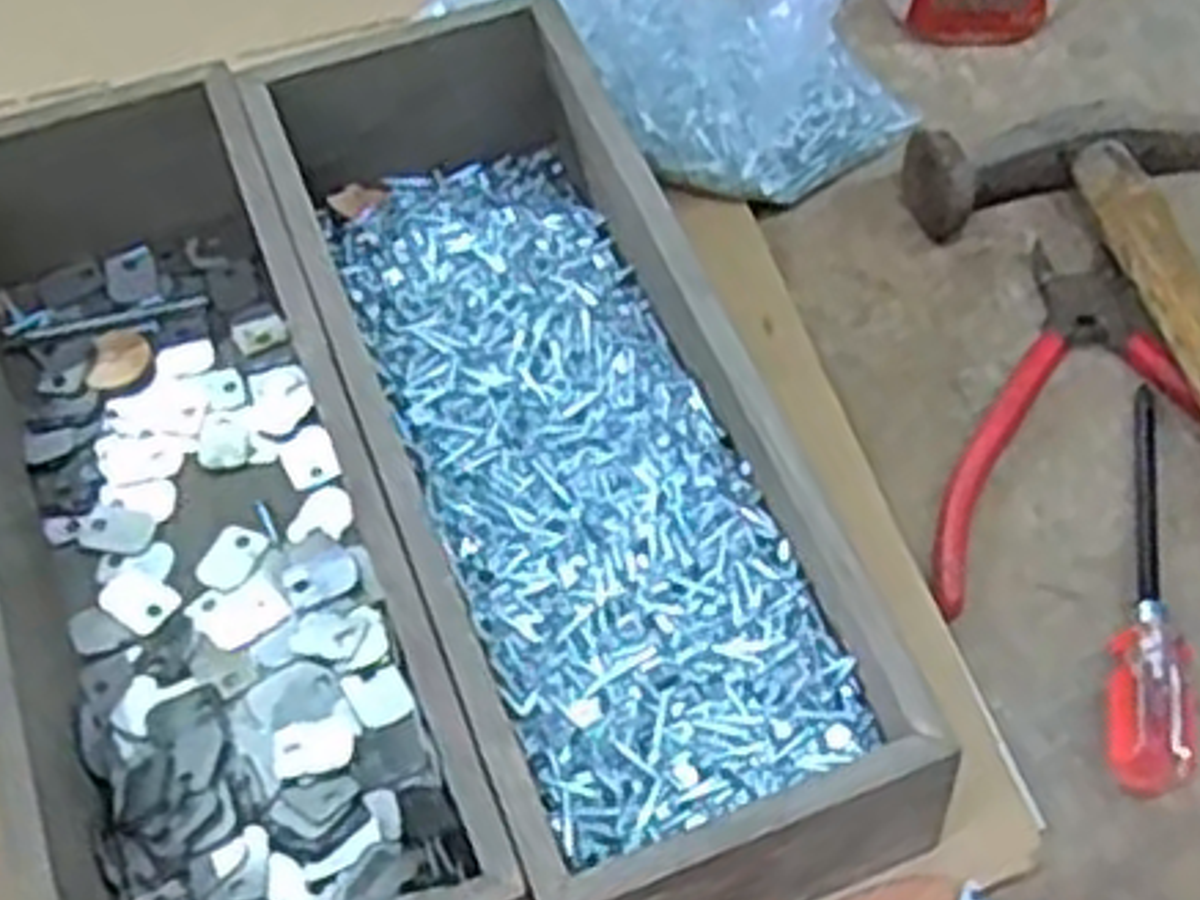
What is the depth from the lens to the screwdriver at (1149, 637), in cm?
44.9
